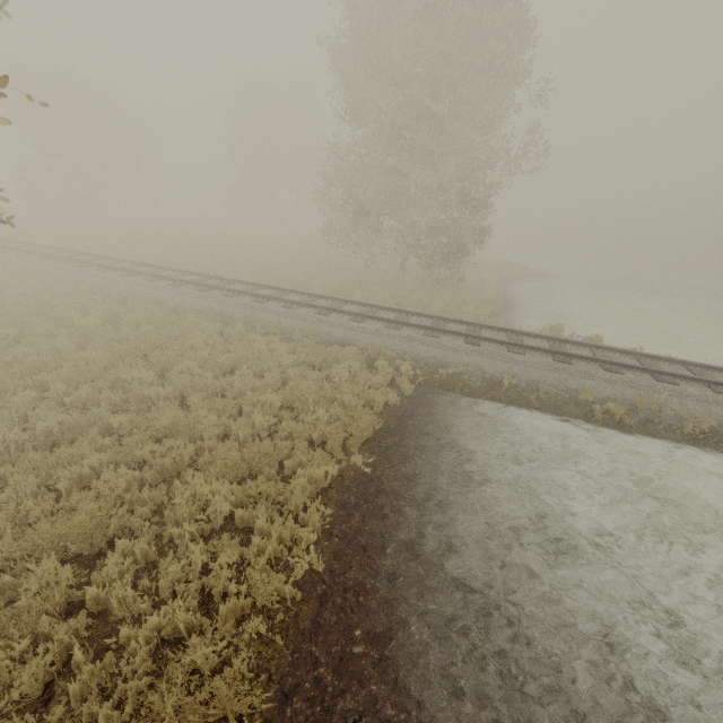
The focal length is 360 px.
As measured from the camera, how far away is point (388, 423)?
28.4 feet

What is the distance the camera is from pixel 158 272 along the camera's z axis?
17516 mm

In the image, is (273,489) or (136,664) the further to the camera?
(273,489)

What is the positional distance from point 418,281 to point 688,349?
46.0 feet

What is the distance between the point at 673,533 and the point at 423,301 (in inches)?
528

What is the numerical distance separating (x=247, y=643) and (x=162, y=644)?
3.13 ft

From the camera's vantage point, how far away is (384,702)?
12.6 ft

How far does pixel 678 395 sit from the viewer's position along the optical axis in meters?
10.2

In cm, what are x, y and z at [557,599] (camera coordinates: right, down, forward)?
(280, 339, 516)

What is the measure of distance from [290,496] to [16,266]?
19.7m

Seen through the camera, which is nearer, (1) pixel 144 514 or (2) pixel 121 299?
(1) pixel 144 514

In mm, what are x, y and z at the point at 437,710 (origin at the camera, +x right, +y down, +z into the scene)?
(812, 3709, 3848)

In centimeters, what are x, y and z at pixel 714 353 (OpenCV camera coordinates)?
(1711, -41, 1752)

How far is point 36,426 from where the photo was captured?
6.59 meters

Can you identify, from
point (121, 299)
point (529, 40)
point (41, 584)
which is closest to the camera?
point (41, 584)

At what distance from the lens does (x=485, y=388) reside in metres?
10.5

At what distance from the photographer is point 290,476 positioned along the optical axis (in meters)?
6.73

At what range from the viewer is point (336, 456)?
7.34 metres

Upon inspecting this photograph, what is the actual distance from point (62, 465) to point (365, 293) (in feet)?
45.6

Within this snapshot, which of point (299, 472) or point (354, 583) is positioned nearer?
point (354, 583)

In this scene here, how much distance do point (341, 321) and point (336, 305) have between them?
1838mm

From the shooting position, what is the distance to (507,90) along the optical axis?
59.9 ft

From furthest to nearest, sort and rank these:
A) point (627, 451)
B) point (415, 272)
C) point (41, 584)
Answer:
1. point (415, 272)
2. point (627, 451)
3. point (41, 584)
